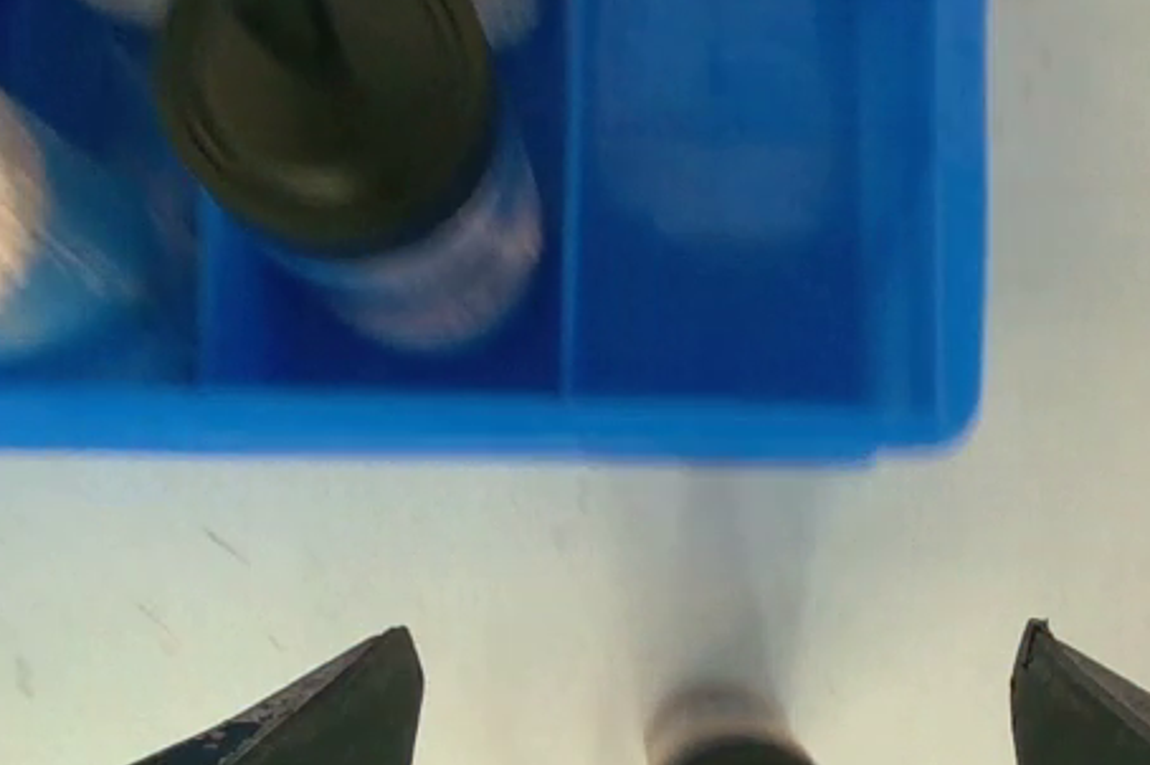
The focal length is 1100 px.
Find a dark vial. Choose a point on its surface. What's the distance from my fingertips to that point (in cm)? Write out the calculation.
Where the fingertips would meet: pixel (712, 666), depth: about 14.9 cm
Dark vial: pixel (338, 125), depth: about 19.8 cm
Forward = object depth - fingertip depth = 19.8 - 14.9 = 4.9 cm
Right of the fingertips: about -6.9 cm
Down from the fingertips: about -9.3 cm
Distance = sqrt(forward^2 + right^2 + down^2) = sqrt(4.9^2 + (-6.9)^2 + (-9.3)^2) = 12.6 cm
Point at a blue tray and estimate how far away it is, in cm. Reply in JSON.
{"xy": [748, 72], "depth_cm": 31.6}
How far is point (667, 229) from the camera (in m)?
0.314
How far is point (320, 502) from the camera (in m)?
0.311
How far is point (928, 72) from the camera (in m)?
0.246
